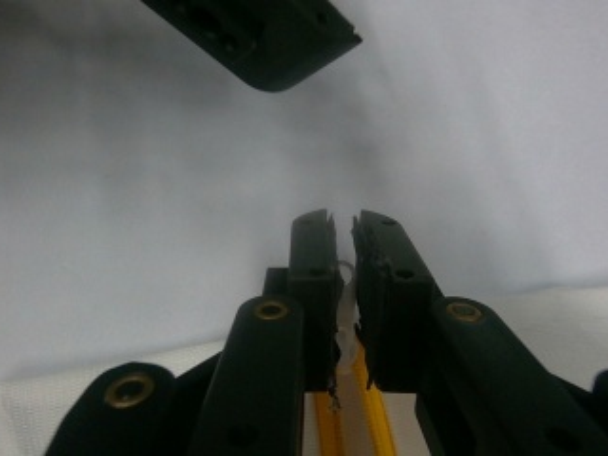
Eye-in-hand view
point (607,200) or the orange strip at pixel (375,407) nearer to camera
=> orange strip at pixel (375,407)
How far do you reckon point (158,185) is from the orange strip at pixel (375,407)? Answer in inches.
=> 3.6
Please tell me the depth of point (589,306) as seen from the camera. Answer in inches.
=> 4.9
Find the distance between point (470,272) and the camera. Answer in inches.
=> 5.1
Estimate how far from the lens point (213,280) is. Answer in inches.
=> 4.8
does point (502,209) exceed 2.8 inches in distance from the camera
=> yes
